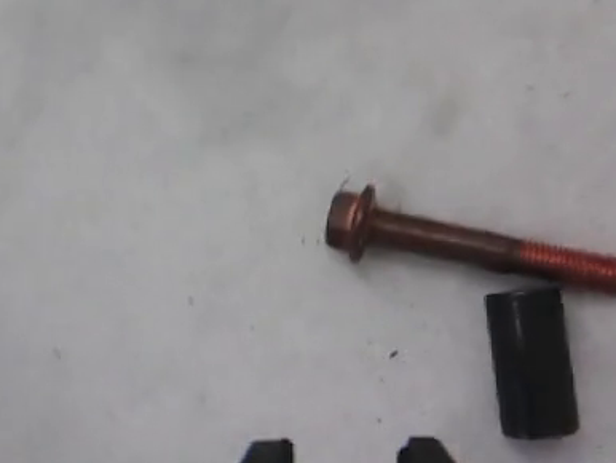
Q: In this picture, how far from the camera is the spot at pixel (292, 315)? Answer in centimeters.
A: about 20.4 centimeters
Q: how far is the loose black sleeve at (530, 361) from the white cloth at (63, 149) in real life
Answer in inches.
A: about 5.4 inches
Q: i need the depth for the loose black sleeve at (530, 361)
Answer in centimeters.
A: about 17.8 centimeters
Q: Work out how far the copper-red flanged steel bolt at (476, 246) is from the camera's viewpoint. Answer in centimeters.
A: about 18.7 centimeters
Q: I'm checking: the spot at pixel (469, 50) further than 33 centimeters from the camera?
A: no
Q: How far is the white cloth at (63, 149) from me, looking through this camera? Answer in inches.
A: about 8.8 inches
